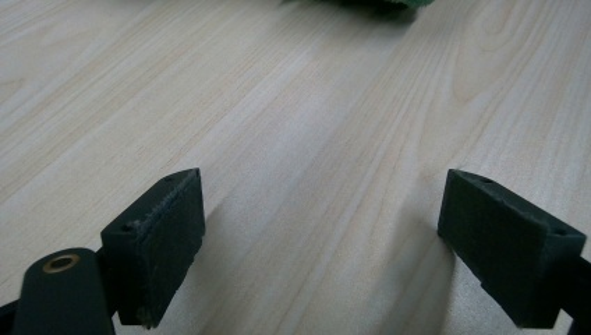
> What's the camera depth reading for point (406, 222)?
10.6 centimeters
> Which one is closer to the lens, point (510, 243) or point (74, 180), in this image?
point (510, 243)
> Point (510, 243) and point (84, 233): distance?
12.5 centimeters
